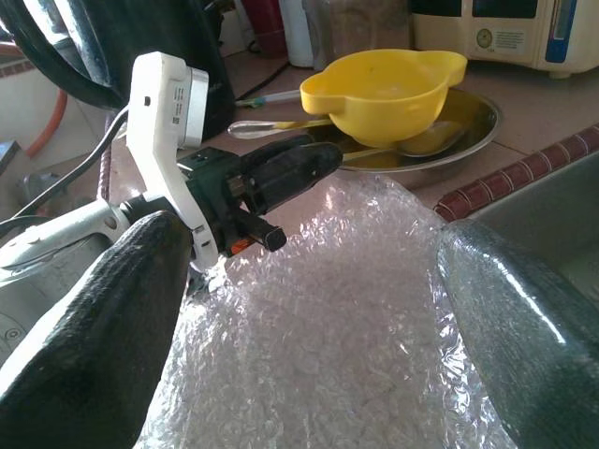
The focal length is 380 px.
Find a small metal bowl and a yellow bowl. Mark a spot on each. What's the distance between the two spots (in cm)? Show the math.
Small metal bowl: at (477, 112), depth ≈ 30.7 cm
Yellow bowl: at (406, 77), depth ≈ 32.7 cm
Difference in the image plane ≈ 6.5 cm
Depth difference = 32.7 − 30.7 = 2.0 cm
Total distance = √(difference in the image plane² + depth difference²) = √(6.5² + 2.0²) = 6.8 cm
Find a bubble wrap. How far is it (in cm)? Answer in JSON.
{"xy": [319, 343], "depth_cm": 16.8}
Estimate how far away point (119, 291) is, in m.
0.065
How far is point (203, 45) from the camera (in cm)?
41.6
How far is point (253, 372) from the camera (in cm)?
16.8
